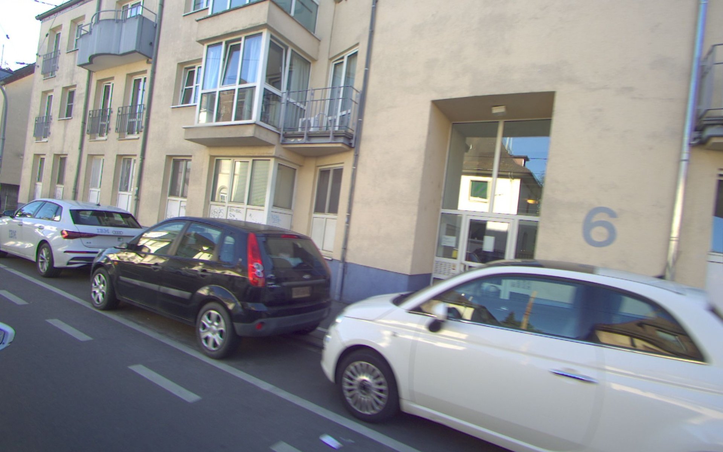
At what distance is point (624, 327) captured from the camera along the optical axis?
247 centimetres

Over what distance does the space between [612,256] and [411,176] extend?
3562 millimetres

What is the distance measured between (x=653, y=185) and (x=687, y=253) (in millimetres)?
1043

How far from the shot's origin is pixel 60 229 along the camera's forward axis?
6.85m

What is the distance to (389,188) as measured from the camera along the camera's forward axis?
7561mm

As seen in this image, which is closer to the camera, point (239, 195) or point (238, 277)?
point (238, 277)

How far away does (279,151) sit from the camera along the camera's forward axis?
9.07m

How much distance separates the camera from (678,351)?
9.17ft

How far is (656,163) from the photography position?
18.0ft

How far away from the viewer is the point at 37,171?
1675 centimetres

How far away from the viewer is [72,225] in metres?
6.90

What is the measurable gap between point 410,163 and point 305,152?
301 cm

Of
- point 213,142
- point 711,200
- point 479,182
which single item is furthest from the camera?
point 479,182

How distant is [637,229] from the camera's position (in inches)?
218

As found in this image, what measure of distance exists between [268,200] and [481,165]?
6.91 metres

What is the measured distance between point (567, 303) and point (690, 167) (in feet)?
15.0

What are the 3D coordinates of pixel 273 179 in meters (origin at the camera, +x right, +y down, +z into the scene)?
(-2.22, -1.34, 9.19)

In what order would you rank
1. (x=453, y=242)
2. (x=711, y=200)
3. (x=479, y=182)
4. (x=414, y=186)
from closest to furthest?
(x=711, y=200)
(x=414, y=186)
(x=453, y=242)
(x=479, y=182)

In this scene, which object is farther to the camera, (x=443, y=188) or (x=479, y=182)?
(x=479, y=182)

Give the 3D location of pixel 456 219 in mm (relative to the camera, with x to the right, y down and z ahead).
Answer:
(2360, -405, 9340)

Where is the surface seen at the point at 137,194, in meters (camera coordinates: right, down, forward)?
(-7.18, -1.28, 11.82)

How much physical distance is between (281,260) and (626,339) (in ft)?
11.8

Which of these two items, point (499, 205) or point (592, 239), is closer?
point (592, 239)
